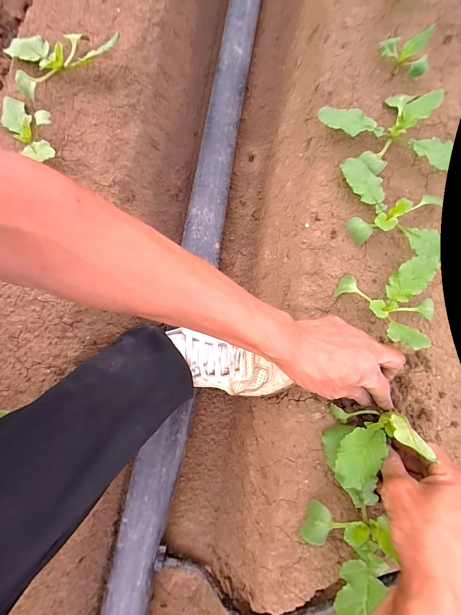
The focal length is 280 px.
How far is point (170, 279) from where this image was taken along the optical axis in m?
0.192

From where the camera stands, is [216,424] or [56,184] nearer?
[56,184]

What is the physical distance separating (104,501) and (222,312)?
1.207ft

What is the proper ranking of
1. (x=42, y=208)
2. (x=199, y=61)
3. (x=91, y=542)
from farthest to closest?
(x=199, y=61), (x=91, y=542), (x=42, y=208)

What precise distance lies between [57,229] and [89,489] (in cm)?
16.3

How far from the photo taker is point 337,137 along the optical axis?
0.393 metres

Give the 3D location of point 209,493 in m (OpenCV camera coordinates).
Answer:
(-0.033, 0.294, 0.436)

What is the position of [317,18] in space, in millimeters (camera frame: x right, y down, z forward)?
(154, -513, 491)

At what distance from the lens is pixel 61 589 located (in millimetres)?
344

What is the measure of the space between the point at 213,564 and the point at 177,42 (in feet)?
2.765

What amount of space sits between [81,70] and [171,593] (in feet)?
2.587

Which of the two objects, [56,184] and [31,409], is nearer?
[56,184]

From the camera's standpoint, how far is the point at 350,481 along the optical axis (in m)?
0.262

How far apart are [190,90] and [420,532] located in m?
0.702

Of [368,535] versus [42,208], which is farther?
[368,535]

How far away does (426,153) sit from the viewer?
35.5 cm

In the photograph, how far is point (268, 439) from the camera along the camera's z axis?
0.353m

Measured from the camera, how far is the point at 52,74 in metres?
0.400

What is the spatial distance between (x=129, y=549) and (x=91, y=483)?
308 millimetres

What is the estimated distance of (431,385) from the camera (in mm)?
328

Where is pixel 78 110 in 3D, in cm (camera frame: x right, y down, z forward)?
(-22.4, -29.2, 41.0)

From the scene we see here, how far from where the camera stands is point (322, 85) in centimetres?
42.7

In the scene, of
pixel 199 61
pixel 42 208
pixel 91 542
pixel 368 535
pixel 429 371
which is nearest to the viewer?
pixel 42 208
